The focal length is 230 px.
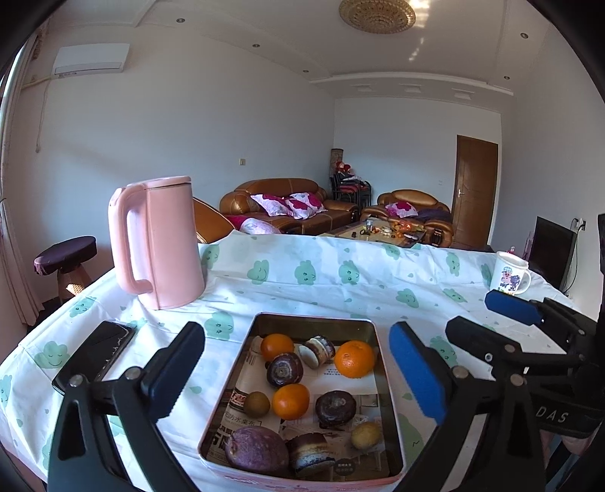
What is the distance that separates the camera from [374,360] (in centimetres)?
23.2

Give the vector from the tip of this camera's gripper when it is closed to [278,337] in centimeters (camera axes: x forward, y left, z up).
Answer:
(12.8, 2.1, -5.6)

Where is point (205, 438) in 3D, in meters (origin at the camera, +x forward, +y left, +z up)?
(0.126, 0.068, -0.135)

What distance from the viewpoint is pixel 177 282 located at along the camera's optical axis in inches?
13.94

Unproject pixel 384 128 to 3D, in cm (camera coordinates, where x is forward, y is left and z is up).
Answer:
(384.3, -176.8, 261.2)

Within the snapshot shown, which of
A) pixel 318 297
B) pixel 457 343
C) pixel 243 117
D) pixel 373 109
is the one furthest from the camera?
pixel 373 109

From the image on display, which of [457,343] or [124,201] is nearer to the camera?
[457,343]

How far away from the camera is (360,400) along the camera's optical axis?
8.07 inches

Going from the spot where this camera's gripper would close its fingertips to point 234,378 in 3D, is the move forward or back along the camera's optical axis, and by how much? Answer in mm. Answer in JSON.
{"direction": "forward", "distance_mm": 72}

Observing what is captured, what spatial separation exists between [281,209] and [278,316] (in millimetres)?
2386

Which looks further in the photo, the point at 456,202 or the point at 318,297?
the point at 456,202

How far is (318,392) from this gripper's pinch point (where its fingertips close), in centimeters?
14.2

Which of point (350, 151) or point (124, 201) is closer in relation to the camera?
point (124, 201)

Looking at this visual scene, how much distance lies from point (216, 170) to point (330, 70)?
8.736 feet

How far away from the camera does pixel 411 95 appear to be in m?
3.208

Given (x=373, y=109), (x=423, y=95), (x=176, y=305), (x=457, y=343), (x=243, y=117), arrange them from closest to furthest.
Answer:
(x=457, y=343) < (x=176, y=305) < (x=243, y=117) < (x=423, y=95) < (x=373, y=109)

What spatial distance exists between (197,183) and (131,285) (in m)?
2.473

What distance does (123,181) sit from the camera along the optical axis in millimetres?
1671

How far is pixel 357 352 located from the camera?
232 millimetres

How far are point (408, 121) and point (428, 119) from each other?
1.369 ft

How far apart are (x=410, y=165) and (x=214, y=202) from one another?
3563 mm

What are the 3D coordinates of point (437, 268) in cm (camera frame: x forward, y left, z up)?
(48.0, -33.9, -2.2)

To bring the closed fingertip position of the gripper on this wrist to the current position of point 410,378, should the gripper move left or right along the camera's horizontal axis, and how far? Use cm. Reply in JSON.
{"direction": "right", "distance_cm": 5.0}

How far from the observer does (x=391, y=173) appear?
405.0 cm

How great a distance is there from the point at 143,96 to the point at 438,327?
2749mm

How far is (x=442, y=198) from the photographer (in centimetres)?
361.8

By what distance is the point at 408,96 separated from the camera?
129.73 inches
